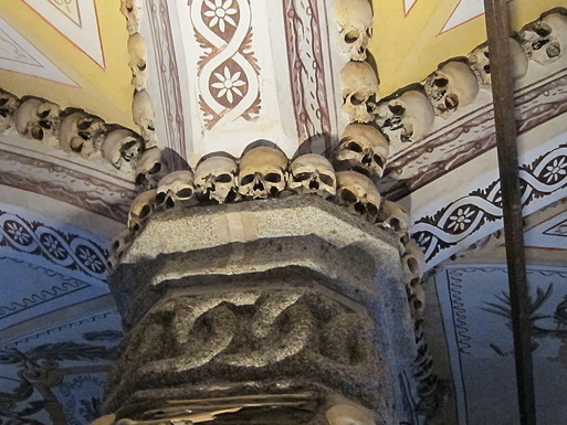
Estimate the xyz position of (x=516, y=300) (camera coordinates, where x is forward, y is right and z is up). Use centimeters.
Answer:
(399, 77, -29)

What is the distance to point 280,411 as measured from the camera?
8.28ft

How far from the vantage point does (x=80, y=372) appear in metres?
4.60

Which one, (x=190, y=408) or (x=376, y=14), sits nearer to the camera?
(x=190, y=408)

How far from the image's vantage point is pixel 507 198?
355 centimetres

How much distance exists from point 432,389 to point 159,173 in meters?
1.56

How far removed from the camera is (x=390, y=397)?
2.81 meters

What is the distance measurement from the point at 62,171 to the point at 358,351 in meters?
1.35

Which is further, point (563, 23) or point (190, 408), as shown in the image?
point (563, 23)

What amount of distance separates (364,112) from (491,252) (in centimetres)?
84

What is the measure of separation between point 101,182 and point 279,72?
729 mm

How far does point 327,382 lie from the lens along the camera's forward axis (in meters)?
2.61

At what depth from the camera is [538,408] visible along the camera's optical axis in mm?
4601

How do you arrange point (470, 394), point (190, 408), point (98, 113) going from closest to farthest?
1. point (190, 408)
2. point (98, 113)
3. point (470, 394)

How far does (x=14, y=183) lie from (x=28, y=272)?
0.47 meters

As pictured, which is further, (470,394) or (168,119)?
(470,394)

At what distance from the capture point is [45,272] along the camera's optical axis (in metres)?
4.06

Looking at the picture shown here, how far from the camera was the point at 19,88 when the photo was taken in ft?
12.3

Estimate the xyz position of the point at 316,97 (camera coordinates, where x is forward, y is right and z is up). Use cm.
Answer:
(332, 9, 32)

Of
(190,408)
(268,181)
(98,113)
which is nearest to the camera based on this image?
(190,408)

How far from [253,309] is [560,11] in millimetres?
1353

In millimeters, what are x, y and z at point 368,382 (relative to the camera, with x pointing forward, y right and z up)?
(2666, 188, -377)

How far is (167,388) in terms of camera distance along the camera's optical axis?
2628 mm
